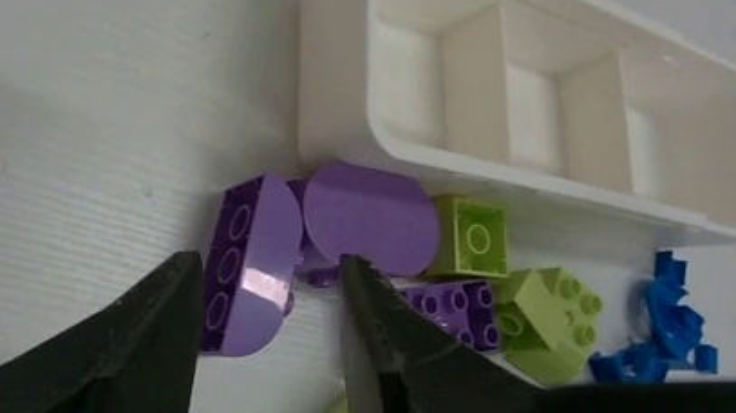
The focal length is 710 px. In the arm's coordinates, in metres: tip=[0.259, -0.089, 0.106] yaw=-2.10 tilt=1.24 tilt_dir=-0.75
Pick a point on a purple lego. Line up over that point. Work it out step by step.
Purple lego: pixel (257, 234)
Going straight down, the gripper lands at: (121, 316)
Offset right in the image ≈ 0.034 m
Offset up in the image ≈ 0.026 m
Image right, in the arm's axes = (cos(yaw), sin(yaw)) = (cos(-2.10), sin(-2.10)) = (-0.505, -0.863)
Image up, in the arm's axes = (-sin(yaw), cos(yaw)) = (0.863, -0.505)
Move = offset right × image right + offset up × image up = 0.034 × (-0.505, -0.863) + 0.026 × (0.863, -0.505) = (0.005, -0.042) m
Target = tip + move = (0.259, -0.089) + (0.005, -0.042) = (0.264, -0.131) m
Distance to move = √(0.005² + (-0.042)²) = 0.042 m
Lined up before the move (within 0.02 m)? 0.042 ≥ 0.02, so no
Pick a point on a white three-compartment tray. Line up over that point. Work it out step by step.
White three-compartment tray: pixel (462, 71)
Going straight down, the gripper lands at: (121, 316)
Offset right in the image ≈ 0.146 m
Offset up in the image ≈ 0.118 m
Image right, in the arm's axes = (cos(yaw), sin(yaw)) = (cos(-2.10), sin(-2.10)) = (-0.505, -0.863)
Image up, in the arm's axes = (-sin(yaw), cos(yaw)) = (0.863, -0.505)
Move = offset right × image right + offset up × image up = 0.146 × (-0.505, -0.863) + 0.118 × (0.863, -0.505) = (0.028, -0.186) m
Target = tip + move = (0.259, -0.089) + (0.028, -0.186) = (0.287, -0.275) m
Distance to move = √(0.028² + (-0.186)²) = 0.188 m
Lined up before the move (within 0.02 m)? 0.188 ≥ 0.02, so no
